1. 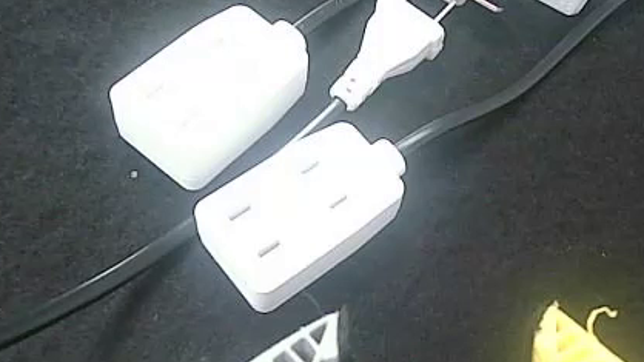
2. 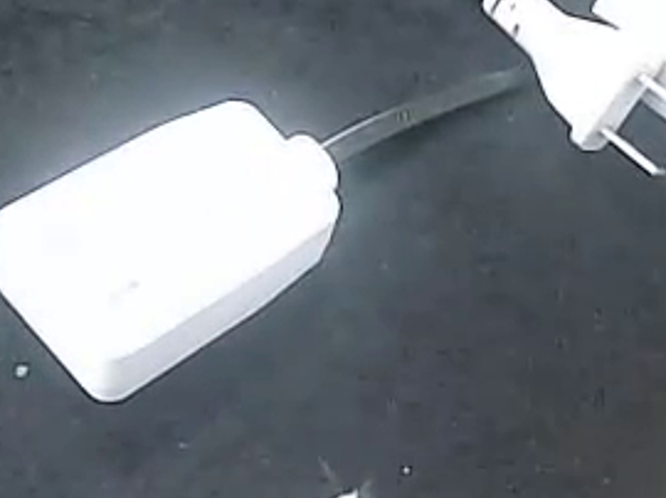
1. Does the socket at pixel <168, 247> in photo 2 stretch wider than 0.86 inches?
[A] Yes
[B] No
[A]
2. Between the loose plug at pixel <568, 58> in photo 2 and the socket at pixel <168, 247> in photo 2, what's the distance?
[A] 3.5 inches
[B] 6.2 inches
[A]
